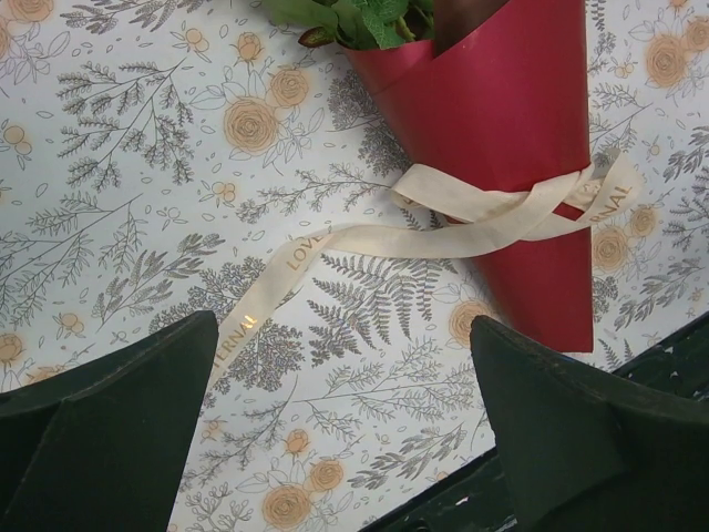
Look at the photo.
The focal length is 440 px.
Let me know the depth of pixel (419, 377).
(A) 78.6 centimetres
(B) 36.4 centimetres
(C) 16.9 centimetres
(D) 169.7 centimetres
B
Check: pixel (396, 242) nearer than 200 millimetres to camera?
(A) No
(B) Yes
A
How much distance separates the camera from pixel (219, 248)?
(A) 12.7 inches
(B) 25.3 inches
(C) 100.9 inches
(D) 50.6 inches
A
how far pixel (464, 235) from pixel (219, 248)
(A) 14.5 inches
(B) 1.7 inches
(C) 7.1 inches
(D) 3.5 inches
C
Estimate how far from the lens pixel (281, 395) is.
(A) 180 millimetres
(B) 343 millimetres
B
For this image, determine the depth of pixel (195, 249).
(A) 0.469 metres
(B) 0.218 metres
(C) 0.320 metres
C
